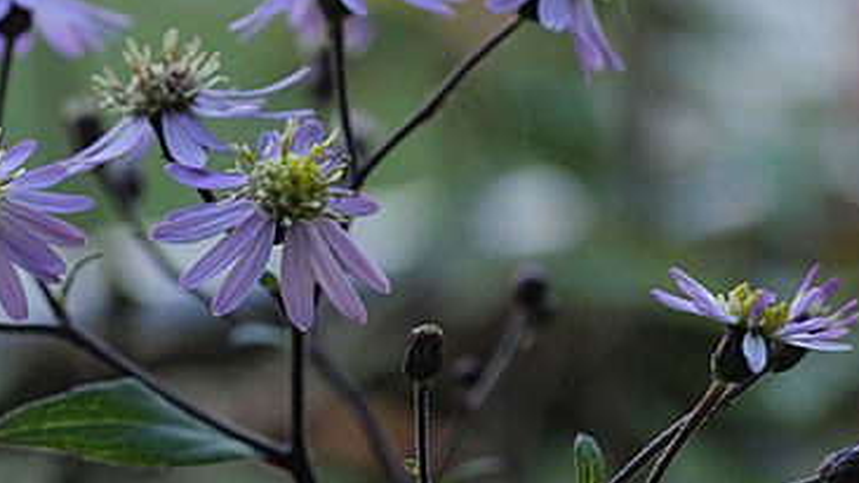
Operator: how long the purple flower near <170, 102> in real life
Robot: 2.3 centimeters
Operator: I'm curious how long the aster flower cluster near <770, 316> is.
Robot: 1.8 centimeters
